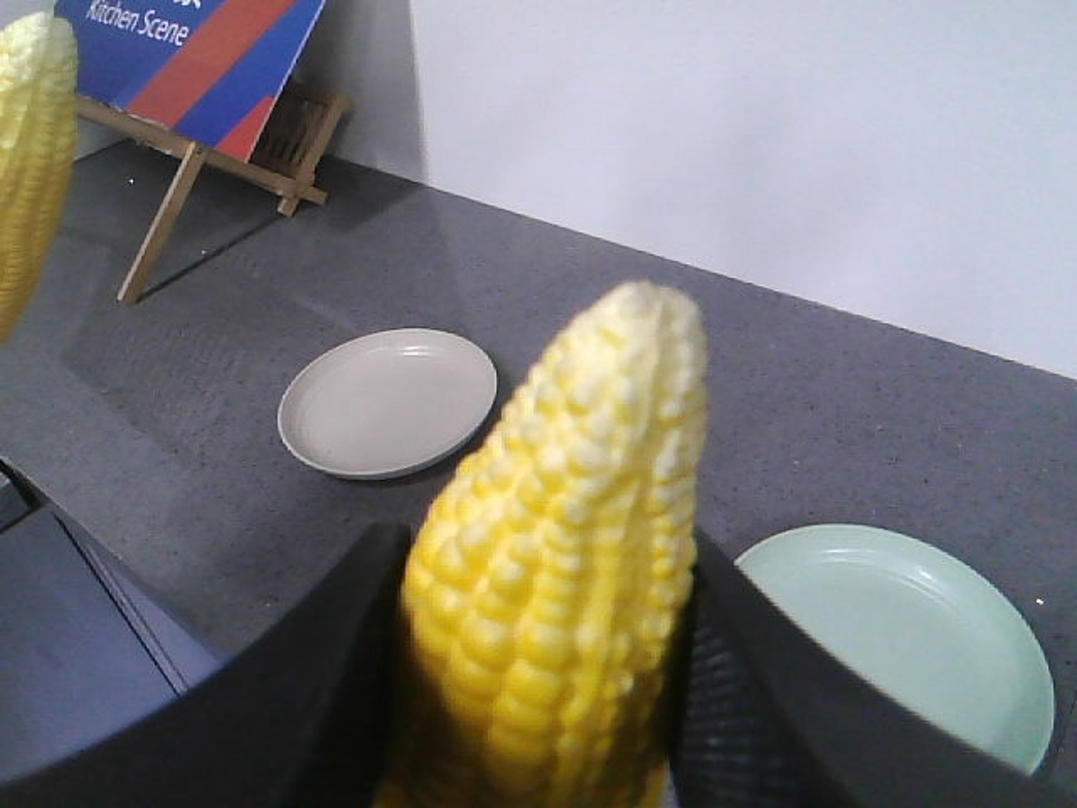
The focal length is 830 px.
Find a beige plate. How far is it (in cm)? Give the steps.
Position in the image: (387, 401)
Edge pixels: (282, 439), (496, 368)
Size in the image = sqrt((496 - 282)**2 + (439 - 368)**2) = 225 px
Real size ~ 20.7 cm
Depth = focal length * real size / size in the image = 830 * 20.7 / 225 = 76.4 cm
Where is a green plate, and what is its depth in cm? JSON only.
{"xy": [909, 640], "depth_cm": 55.2}
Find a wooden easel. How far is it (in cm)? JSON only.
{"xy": [165, 223], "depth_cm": 99.1}
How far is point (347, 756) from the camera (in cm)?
8.1
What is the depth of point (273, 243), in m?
1.08
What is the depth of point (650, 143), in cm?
89.4
